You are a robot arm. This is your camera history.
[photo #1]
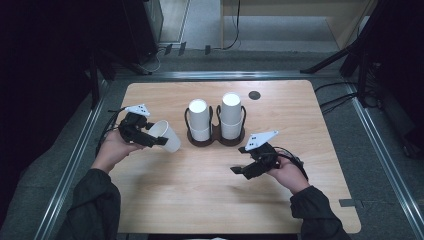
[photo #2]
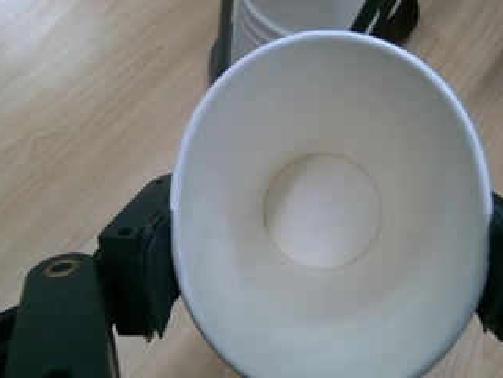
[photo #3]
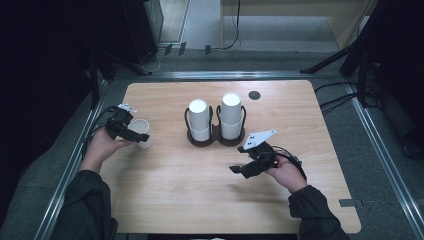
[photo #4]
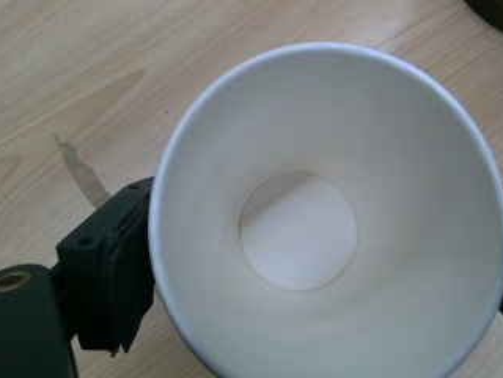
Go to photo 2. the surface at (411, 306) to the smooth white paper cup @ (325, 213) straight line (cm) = 5.9
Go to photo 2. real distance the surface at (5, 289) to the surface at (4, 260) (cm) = 1.5
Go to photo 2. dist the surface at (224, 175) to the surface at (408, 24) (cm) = 25.0
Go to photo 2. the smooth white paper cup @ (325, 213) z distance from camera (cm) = 13.7
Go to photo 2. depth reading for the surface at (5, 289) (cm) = 18.1
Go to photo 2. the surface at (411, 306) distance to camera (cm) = 8.2
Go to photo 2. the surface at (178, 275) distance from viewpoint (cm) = 7.7
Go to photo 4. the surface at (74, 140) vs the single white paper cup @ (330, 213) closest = single white paper cup @ (330, 213)
